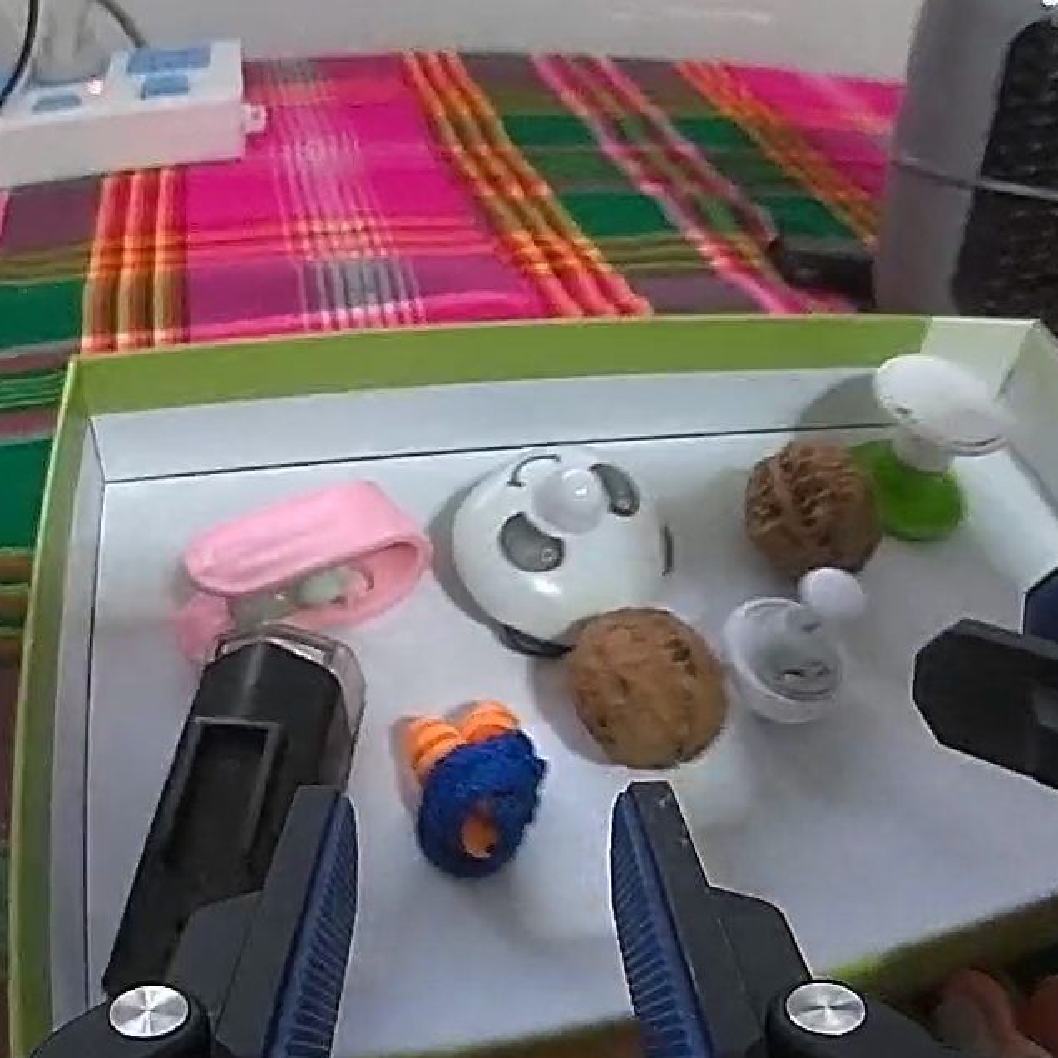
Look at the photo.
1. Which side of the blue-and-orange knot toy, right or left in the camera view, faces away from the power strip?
right
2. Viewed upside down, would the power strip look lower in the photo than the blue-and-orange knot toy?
yes
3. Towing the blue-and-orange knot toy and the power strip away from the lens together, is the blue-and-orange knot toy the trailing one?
yes
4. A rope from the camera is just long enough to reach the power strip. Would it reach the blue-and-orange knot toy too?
yes
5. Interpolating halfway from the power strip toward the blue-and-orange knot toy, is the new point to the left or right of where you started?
right
